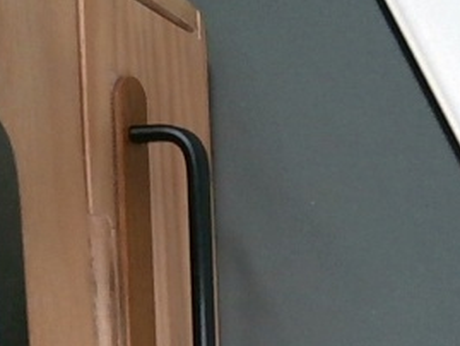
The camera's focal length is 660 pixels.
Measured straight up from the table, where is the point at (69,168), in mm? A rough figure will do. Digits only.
187
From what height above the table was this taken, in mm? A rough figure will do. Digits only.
389
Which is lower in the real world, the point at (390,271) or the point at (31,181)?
point at (390,271)
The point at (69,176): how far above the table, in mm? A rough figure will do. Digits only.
187
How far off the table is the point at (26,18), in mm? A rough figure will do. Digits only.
206
